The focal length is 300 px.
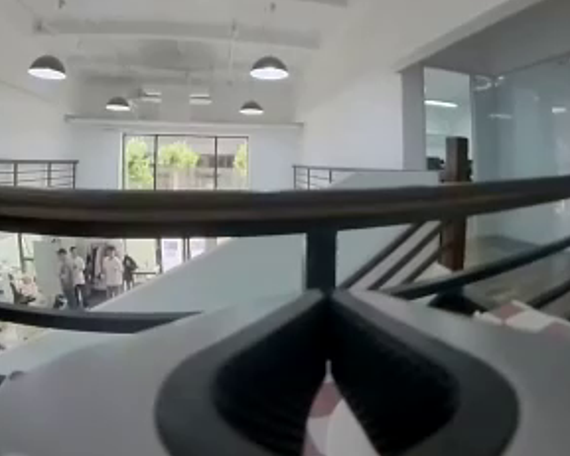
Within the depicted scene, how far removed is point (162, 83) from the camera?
5.042 m

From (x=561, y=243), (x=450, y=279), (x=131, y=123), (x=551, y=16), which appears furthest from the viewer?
(x=131, y=123)

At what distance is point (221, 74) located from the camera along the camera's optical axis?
505.7 centimetres

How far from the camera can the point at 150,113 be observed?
5.192 m

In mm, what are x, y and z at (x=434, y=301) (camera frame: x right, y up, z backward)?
(1223, -658, -2373)

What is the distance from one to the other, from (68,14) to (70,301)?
188.90 inches

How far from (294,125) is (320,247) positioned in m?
5.032

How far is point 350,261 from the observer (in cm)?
221.7

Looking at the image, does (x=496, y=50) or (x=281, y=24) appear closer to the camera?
(x=496, y=50)

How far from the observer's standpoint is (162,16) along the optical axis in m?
3.773

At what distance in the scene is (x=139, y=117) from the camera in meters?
5.176

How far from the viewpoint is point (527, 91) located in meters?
2.878

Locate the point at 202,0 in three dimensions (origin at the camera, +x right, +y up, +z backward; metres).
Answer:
(-1.277, 3.107, -3.363)

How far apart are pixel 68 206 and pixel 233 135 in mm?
5170

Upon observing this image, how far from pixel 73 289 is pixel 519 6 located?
7.086 m

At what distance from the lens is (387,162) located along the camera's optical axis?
350.8 cm

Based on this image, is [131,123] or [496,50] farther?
[131,123]

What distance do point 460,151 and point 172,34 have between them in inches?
178.59

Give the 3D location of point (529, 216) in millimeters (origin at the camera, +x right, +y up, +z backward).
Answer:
(3118, -19, -3174)

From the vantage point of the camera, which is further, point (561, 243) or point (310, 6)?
point (310, 6)

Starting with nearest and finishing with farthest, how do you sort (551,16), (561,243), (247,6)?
(561,243)
(551,16)
(247,6)

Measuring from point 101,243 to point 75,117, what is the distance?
7.995 feet

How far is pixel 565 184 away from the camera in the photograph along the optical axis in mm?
685
